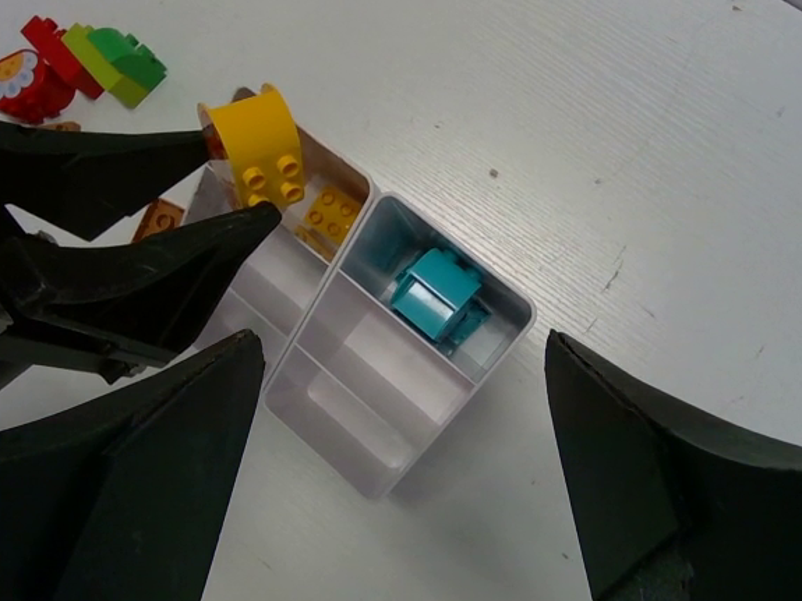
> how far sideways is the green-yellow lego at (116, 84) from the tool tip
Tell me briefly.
232mm left, roughly.
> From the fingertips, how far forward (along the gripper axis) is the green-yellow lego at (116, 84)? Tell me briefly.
Looks like 296mm.
